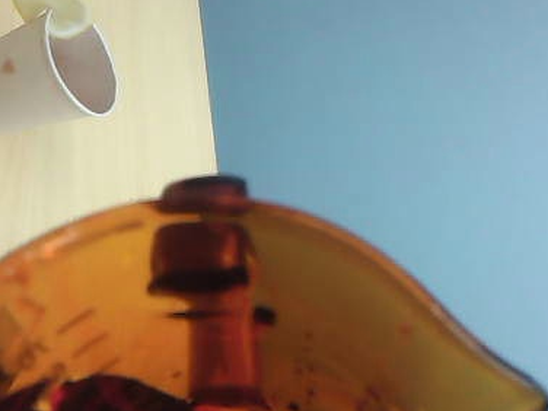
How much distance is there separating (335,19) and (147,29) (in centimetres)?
146.3

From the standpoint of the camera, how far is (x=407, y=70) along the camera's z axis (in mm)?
1954

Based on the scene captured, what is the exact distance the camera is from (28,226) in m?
0.477

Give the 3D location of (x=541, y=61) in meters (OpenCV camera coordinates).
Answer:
(0.740, -0.397, 1.811)

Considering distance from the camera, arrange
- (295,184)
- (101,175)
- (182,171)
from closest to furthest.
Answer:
(101,175), (182,171), (295,184)

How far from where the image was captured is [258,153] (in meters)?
2.033

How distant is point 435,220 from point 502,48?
0.549 meters

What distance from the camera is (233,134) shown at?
2090 mm

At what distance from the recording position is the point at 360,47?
204.3 cm

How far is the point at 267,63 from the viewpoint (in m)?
2.150

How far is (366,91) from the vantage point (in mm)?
1977

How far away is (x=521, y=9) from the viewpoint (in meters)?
1.893

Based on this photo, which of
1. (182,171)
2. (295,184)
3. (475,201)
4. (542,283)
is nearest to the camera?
(182,171)

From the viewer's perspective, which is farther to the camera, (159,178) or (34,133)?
(159,178)

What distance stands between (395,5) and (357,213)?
2.305 ft

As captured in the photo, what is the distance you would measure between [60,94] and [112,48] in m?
0.288

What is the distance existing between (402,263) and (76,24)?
1.449 meters

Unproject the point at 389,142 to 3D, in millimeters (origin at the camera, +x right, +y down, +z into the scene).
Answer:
(333, -182, 1887)

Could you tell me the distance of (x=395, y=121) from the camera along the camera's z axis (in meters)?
1.905

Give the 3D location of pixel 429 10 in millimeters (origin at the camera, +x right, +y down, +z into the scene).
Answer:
(476, -597, 2005)

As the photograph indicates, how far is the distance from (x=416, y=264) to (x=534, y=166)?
1.303 feet

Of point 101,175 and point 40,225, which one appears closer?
point 40,225

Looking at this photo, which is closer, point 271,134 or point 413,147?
point 413,147
